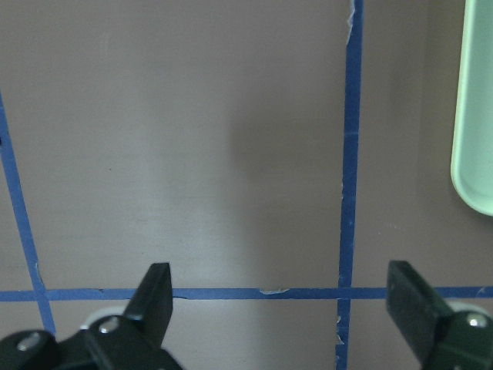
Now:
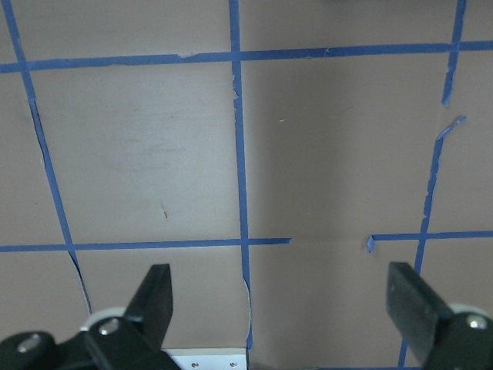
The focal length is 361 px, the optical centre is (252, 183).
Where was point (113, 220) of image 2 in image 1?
out of view
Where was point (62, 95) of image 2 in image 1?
hidden
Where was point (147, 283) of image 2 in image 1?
on the gripper
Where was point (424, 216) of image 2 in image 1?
out of view
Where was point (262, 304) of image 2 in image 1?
out of view
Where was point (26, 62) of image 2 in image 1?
[45, 290]
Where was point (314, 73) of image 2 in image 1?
hidden
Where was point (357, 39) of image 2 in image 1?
out of view
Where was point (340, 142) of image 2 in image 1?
out of view
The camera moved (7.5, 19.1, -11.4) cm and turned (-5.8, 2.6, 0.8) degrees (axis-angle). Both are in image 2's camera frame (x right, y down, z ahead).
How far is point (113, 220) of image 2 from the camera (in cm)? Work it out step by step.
In image 1: out of view, so can't triangulate
Estimated depth ≈ 46.8 cm
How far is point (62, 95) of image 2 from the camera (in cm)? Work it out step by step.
In image 1: hidden, so can't triangulate
Estimated depth ≈ 40.8 cm
